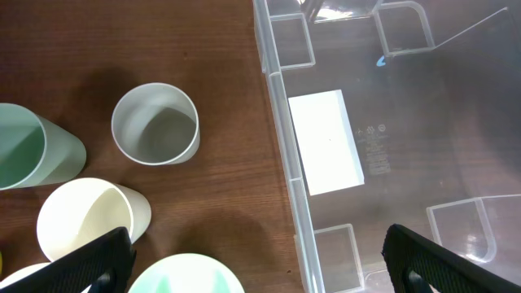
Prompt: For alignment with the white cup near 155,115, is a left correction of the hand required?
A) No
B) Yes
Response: B)

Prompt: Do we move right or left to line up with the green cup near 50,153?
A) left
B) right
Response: A)

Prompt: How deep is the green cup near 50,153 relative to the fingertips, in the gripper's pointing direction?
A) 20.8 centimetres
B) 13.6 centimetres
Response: B)

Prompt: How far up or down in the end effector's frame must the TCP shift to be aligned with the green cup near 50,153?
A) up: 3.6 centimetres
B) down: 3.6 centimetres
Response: B)

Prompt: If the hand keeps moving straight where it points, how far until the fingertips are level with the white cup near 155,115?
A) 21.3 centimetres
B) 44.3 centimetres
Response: A)

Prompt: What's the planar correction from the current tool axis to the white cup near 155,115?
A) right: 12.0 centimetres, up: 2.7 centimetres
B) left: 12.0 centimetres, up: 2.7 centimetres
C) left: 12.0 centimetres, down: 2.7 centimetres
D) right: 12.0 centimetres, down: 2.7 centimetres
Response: C)

